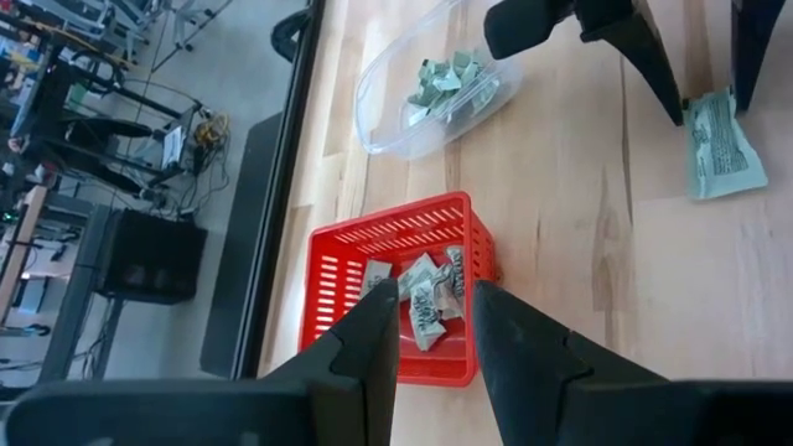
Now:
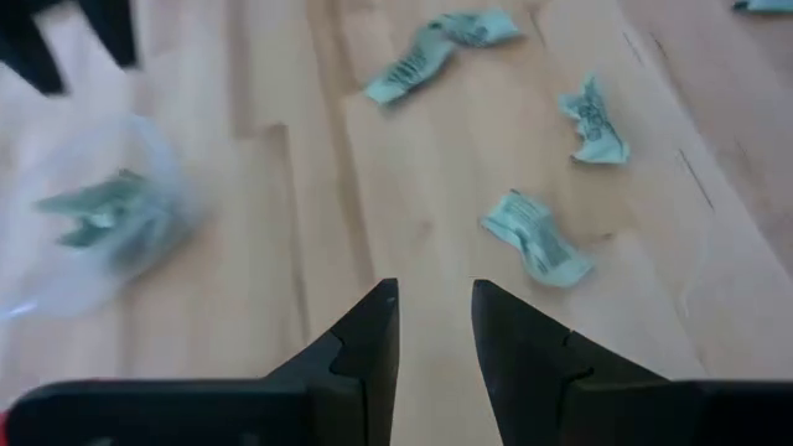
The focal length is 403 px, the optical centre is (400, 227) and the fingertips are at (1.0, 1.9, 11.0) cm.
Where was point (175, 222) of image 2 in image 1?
[501, 88]
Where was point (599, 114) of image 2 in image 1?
out of view
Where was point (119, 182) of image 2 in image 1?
[460, 55]
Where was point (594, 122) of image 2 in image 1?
out of view
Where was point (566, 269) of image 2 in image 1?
out of view
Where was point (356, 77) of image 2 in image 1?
out of view
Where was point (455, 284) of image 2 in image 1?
out of view
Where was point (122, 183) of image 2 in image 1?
[462, 56]
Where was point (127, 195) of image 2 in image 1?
[466, 64]
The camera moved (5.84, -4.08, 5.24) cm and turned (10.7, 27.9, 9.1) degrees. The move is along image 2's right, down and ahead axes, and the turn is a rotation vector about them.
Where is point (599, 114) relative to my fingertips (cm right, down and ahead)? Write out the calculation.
Same point in image 1: out of view, so can't triangulate
Estimated depth: about 20.3 cm
Right of the camera = (x - centre x) * depth / focal length = (599 - 400) * 20.3 / 403 = 10.0 cm
Down from the camera = (y - centre y) * depth / focal length = (114 - 227) * 20.3 / 403 = -5.7 cm
Offset = (right, down, depth) - fingertips = (10.0, -5.7, 20.3) - (1.0, 1.9, 11.0) = (9.0, -7.6, 9.3) cm
Is that point where the fingertips would close? no
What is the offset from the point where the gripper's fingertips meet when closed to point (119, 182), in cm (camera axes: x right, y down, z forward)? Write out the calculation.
Same point in image 1: (460, 55)
Lens distortion: small
Corrected for the turn = (460, 55) rotated by (-10.7, -27.9, -9.1) degrees = (238, 140)
Shift in x = 238 - 119 = 119 px
Pixels from centre = 238 - 400 = -162 px
Depth = (focal length * move right - pixels from centre * move ahead) / shift = (403 * 5.84 - (-162) * 5.24) / 119 = (2353.52 - (-848.88)) / 119 = 3202.4 / 119 = 26.9 cm
Right of the camera: about -19.0 cm
Down from the camera: about -3.0 cm
Offset = (right, down, depth) - fingertips = (-19.0, -3.0, 26.9) - (1.0, 1.9, 11.0) = (-20.0, -4.9, 15.9) cm
Is that point where the fingertips would close? no
